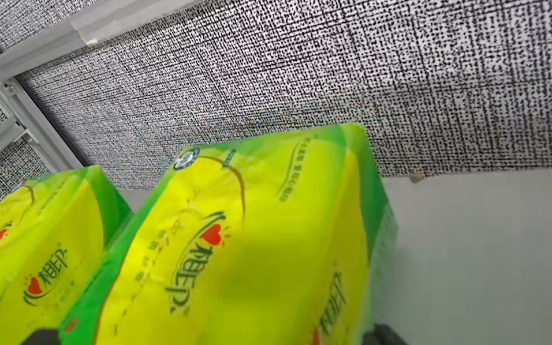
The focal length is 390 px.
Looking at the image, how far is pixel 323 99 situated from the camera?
378 millimetres

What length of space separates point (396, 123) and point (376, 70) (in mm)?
54

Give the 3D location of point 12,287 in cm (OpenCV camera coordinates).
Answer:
(-13.7, 5.6, 18.7)

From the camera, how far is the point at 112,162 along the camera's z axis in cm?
64.3

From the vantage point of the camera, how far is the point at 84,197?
227 millimetres

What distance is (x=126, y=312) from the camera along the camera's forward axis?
12.9 centimetres

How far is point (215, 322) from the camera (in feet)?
0.366

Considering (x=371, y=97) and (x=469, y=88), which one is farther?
(x=371, y=97)

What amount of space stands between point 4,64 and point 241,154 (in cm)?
51.7

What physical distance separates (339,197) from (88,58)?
0.461 m

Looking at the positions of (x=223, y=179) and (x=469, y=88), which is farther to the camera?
(x=469, y=88)

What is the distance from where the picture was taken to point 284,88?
1.271ft

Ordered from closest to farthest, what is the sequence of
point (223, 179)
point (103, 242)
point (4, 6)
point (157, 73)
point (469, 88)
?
point (223, 179), point (103, 242), point (469, 88), point (157, 73), point (4, 6)

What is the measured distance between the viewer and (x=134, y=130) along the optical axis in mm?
548

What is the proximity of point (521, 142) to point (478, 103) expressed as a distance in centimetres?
4.3

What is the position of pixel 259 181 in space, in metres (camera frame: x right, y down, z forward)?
(-0.007, 0.003, 0.148)

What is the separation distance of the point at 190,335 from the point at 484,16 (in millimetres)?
271

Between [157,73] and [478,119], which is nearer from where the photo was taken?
[478,119]

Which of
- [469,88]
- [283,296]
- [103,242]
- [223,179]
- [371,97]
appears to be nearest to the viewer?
[283,296]

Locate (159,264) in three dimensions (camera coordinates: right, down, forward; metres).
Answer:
(-0.043, 0.031, 0.138)

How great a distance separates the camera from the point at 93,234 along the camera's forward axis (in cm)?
22.7

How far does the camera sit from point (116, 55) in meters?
0.452

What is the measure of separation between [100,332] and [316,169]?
0.091m
